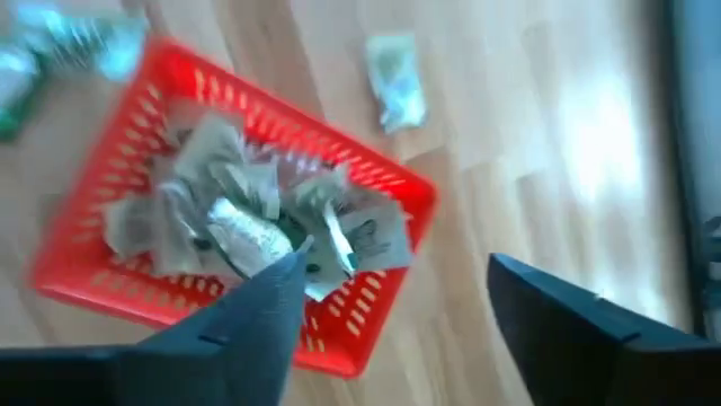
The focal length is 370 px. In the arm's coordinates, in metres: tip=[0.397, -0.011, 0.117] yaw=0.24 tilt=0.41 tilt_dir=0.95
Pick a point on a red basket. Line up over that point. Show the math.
Red basket: at (81, 275)
Going straight down, the gripper lands at: (332, 222)
Gap right in the picture: about -0.111 m
Gap up in the picture: about -0.016 m
Picture right, in the arm's axes = (cos(yaw), sin(yaw)) = (cos(0.24), sin(0.24)) = (0.971, 0.238)
Picture up, in the arm's axes = (-sin(yaw), cos(yaw)) = (-0.238, 0.971)
Move = gap right * picture right + gap up * picture up = -0.111 * (0.971, 0.238) + (-0.016) * (-0.238, 0.971) = (-0.104, -0.042) m
Target = tip + move = (0.397, -0.011) + (-0.104, -0.042) = (0.293, -0.053) m
Length of the move = sqrt((-0.104)^2 + (-0.042)^2) = 0.112 m
Lined up before the move (within 0.02 m)? 0.112 >= 0.02, so no
